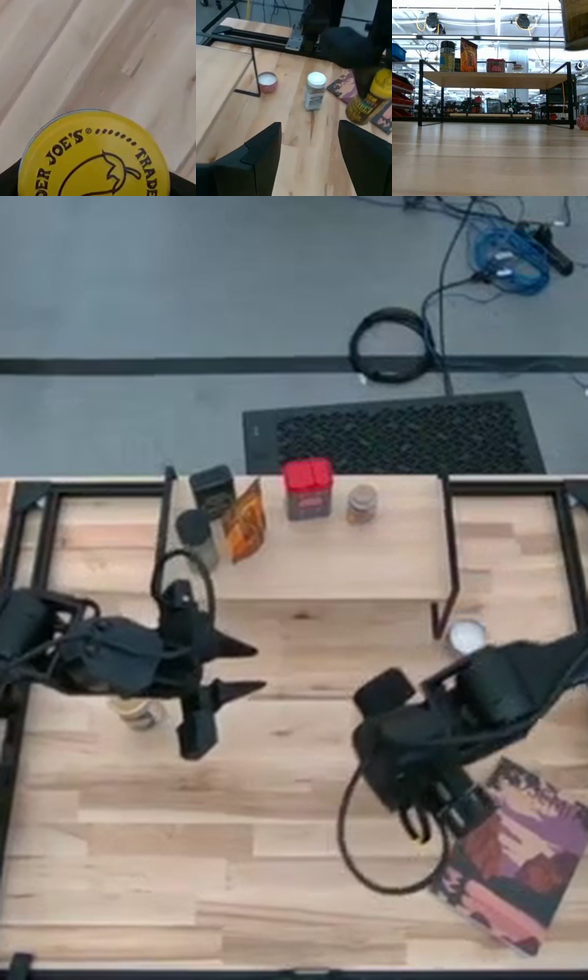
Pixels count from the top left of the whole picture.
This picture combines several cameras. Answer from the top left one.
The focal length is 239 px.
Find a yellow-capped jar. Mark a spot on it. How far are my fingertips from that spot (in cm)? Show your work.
Where the fingertips would meet: pixel (88, 170), depth: about 10.9 cm
Yellow-capped jar: pixel (94, 182), depth: about 7.2 cm
Forward = object depth - fingertip depth = 7.2 - 10.9 = -3.7 cm
Right of the fingertips: about -0.2 cm
Down from the fingertips: about -0.3 cm
Total distance = sqrt(forward^2 + right^2 + down^2) = sqrt((-3.7)^2 + (-0.2)^2 + (-0.3)^2) = 3.7 cm
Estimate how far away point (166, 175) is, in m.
0.07
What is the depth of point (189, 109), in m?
0.31
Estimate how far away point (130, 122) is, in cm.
7.5
